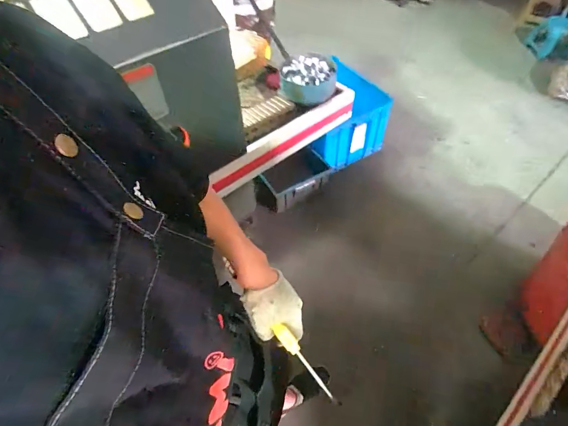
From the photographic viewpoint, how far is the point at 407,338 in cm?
142.1

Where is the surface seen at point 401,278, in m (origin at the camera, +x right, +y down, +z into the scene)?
(0.554, 0.310, 1.579)

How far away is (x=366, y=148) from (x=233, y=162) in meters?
1.088

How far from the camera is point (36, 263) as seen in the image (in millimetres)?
219

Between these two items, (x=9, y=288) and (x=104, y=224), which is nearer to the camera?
(x=9, y=288)

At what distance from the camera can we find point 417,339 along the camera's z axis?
4.630ft

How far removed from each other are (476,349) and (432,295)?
0.901ft

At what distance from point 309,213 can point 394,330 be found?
28.04 inches

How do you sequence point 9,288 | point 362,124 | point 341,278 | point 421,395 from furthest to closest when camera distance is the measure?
1. point 362,124
2. point 341,278
3. point 421,395
4. point 9,288

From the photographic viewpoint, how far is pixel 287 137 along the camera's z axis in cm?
112.4

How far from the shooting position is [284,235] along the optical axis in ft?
5.708

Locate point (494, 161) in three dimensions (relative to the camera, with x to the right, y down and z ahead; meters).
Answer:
(1.255, -0.309, 1.966)

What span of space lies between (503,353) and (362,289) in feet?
1.945

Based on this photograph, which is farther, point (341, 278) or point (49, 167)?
point (341, 278)

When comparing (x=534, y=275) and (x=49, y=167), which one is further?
(x=534, y=275)

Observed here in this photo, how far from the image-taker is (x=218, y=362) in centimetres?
35.8

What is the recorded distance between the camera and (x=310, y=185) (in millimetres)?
1737

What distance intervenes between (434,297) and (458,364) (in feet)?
0.974

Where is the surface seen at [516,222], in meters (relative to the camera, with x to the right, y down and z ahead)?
(1.158, 0.044, 1.638)

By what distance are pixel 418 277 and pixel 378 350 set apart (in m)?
0.409

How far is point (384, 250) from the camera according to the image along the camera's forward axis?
5.522 feet

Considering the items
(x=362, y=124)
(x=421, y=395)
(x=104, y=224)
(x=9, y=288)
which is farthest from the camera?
(x=362, y=124)

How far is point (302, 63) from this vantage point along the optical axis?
1156mm
